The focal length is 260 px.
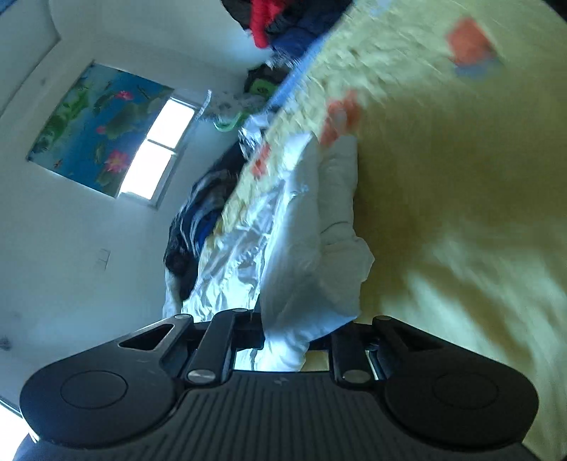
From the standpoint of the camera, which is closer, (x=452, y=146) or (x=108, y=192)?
(x=452, y=146)

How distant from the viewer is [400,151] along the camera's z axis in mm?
182

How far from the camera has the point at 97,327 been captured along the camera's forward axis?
173.0 cm

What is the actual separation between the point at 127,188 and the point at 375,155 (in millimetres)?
2294

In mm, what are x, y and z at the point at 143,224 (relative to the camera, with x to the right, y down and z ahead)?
(-1149, -112, 2010)

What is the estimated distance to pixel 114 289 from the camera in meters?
1.846

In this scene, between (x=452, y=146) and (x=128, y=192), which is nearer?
(x=452, y=146)

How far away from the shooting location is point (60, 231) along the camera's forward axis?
1667 mm

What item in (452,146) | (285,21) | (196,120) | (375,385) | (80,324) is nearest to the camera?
(375,385)

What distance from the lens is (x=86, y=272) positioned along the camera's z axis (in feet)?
5.745

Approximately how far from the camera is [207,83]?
2304mm

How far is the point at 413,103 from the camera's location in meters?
0.180

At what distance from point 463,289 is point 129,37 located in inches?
133.25

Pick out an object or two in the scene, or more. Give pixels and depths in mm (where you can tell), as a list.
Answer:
- window (155, 149)
- flower poster (92, 120): 1807 mm

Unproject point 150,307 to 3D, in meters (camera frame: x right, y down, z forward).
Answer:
(-1.075, 0.582, 1.957)

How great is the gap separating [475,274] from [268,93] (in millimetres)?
2366

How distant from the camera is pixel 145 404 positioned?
1.72 inches

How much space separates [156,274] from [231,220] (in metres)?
1.646
